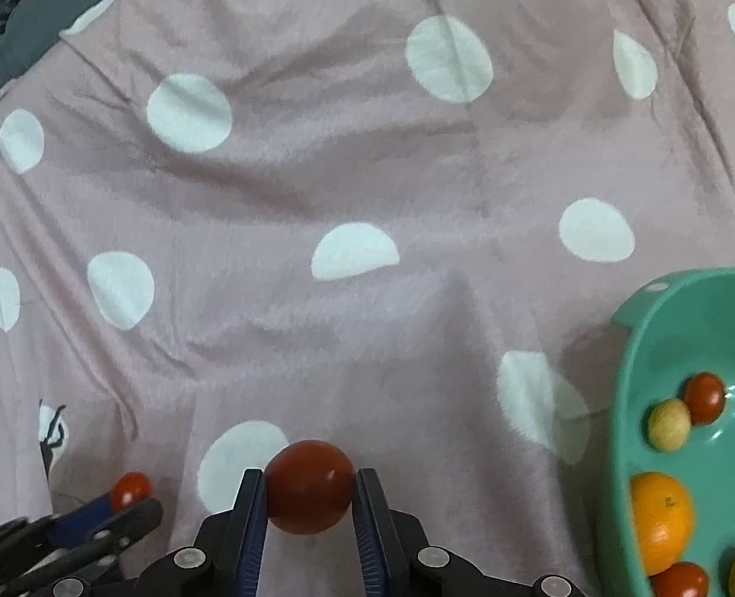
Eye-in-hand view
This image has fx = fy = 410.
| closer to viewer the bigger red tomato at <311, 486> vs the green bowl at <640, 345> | the bigger red tomato |
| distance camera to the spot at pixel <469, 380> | 21.0 cm |
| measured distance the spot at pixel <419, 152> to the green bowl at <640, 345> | 21.9 cm |
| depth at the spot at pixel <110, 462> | 23.4 cm |
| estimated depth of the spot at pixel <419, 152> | 30.2 cm |
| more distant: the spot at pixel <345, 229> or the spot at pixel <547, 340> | the spot at pixel <345, 229> |
